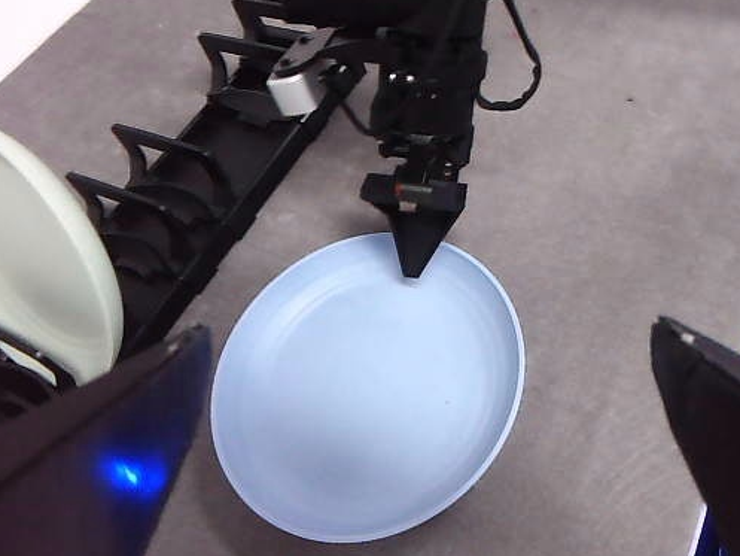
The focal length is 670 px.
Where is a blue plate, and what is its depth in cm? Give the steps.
Location: (364, 407)
Edges: (249, 507), (485, 270)
Span in pixels = √((485 - 249)² + (507 - 270)²) = 334 px
Real span ≈ 19.9 cm
Depth = focal length × real span / span in pixels = 670 × 19.9 / 334 = 39.9 cm
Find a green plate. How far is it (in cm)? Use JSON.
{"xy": [20, 242], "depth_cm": 46.3}
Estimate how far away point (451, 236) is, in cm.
49.7
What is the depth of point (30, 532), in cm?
7.2
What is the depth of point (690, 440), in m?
0.105
